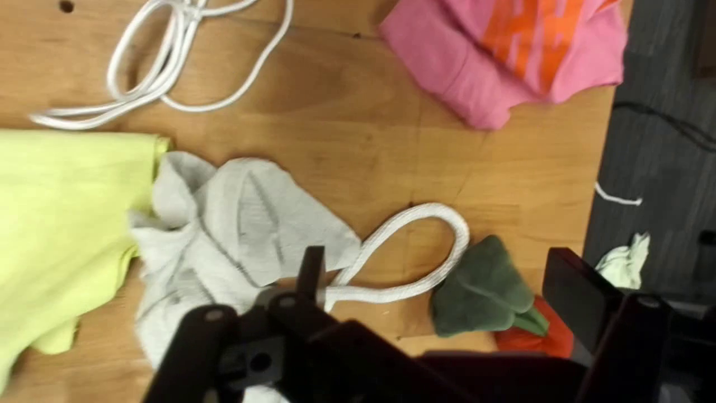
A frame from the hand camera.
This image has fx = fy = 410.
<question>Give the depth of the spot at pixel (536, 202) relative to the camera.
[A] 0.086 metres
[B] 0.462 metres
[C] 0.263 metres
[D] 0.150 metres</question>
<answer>[B]</answer>
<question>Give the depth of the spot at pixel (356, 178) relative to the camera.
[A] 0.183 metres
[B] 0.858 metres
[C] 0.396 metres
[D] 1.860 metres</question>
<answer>[C]</answer>
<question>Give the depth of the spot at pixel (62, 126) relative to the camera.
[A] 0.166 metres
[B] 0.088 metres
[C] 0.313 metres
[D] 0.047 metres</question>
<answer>[C]</answer>
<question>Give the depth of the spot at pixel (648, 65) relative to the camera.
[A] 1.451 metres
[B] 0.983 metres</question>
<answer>[A]</answer>
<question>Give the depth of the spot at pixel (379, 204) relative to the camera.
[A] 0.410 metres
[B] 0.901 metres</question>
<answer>[A]</answer>
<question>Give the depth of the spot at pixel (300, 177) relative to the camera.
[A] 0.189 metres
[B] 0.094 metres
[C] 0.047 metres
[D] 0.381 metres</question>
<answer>[D]</answer>
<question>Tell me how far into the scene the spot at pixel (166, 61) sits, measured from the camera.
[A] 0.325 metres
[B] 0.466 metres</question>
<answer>[A]</answer>
